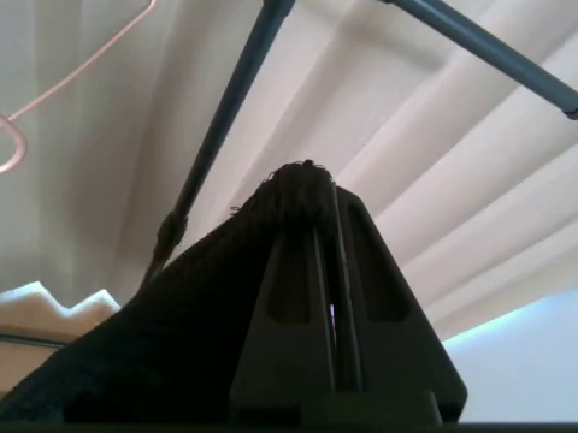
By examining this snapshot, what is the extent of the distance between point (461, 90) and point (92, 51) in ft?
1.835

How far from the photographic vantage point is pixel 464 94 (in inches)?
23.53

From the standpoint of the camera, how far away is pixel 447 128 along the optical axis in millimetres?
646

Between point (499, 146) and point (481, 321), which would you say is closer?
point (499, 146)

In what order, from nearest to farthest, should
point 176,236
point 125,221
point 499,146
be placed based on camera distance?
point 176,236 → point 499,146 → point 125,221

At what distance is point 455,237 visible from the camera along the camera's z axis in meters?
0.848

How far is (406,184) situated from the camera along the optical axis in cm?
73.2

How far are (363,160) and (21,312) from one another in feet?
3.173

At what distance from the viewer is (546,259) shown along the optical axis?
919 millimetres

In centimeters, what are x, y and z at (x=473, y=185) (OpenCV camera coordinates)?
(35.0, -5.8, 73.5)

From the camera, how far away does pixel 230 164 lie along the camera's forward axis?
72.8 cm

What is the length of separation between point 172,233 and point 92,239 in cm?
57.0

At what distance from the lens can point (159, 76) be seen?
0.617 m

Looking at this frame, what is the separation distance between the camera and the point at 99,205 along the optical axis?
0.853m

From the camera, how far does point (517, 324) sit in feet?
3.155

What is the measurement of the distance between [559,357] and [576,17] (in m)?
0.713

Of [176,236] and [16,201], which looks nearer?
[176,236]

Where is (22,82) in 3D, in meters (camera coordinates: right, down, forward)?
(-0.415, -0.210, 0.610)

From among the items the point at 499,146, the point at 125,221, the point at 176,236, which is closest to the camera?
the point at 176,236

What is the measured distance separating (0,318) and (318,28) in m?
1.044

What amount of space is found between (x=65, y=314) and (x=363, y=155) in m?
0.924

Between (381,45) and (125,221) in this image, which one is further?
(125,221)

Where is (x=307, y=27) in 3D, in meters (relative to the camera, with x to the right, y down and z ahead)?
(0.026, -0.263, 0.542)
